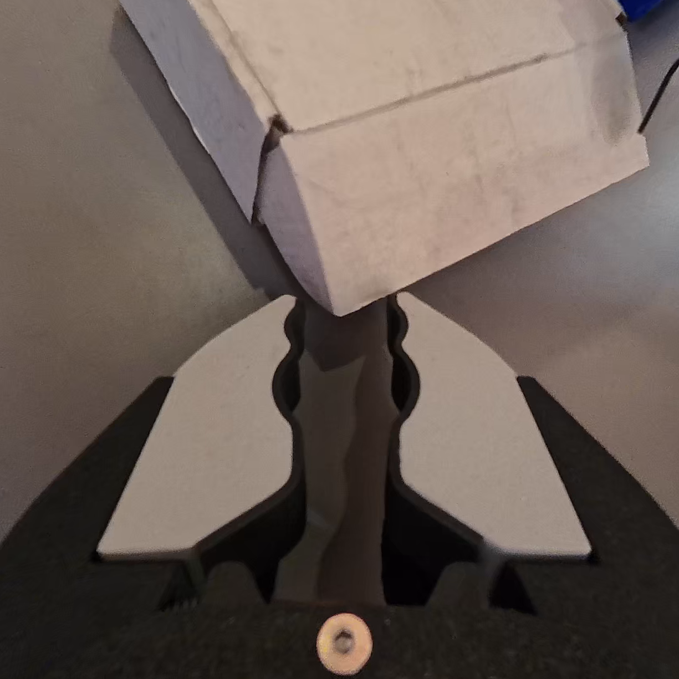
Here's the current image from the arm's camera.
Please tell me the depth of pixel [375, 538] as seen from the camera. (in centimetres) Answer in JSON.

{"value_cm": 14.5}

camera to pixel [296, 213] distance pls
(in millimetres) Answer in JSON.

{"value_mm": 124}

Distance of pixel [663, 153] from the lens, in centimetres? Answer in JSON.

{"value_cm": 23.7}

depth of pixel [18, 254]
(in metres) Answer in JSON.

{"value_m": 0.138}

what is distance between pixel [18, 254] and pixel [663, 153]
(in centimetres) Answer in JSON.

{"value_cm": 30.1}

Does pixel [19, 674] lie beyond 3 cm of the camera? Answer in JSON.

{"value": true}

